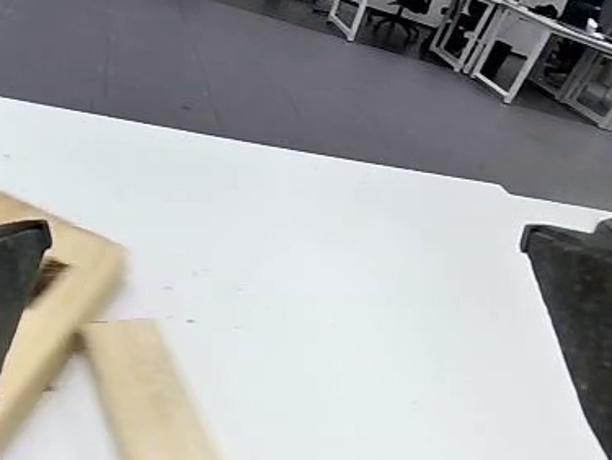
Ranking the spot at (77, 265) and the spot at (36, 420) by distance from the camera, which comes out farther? the spot at (77, 265)
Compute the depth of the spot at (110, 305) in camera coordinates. about 11.8 in
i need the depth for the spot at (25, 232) about 3.5 in
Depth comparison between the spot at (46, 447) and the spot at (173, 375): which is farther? the spot at (173, 375)
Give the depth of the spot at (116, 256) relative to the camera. about 12.0 in
